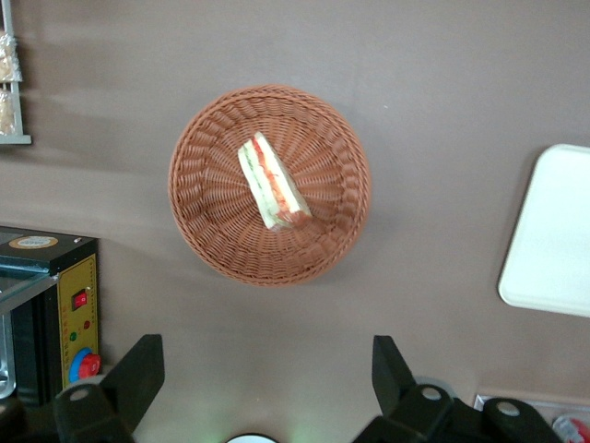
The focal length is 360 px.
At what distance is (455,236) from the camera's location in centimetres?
58.0

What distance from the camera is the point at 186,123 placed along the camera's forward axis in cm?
55.0

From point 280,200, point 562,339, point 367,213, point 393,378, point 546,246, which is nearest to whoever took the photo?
point 393,378

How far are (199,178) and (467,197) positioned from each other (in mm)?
423

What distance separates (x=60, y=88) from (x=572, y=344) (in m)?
0.944

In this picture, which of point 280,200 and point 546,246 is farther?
point 546,246

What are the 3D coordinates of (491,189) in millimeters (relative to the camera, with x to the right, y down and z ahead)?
(305, -58, 559)

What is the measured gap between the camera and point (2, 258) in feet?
1.588

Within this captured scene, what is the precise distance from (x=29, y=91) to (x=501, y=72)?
2.332 ft

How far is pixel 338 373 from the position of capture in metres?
0.651

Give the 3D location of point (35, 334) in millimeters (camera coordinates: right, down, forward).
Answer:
(-366, 151, 496)

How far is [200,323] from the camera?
63.5 centimetres

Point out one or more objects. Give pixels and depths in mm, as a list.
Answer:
- sandwich [271, 182]: 472 mm
- basket [206, 234]: 562 mm

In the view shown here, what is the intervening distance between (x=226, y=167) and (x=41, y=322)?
0.339 meters

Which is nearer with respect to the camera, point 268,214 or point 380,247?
point 268,214

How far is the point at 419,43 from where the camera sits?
512 mm

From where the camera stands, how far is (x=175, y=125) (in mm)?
551

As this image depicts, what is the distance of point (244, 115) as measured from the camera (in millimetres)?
525
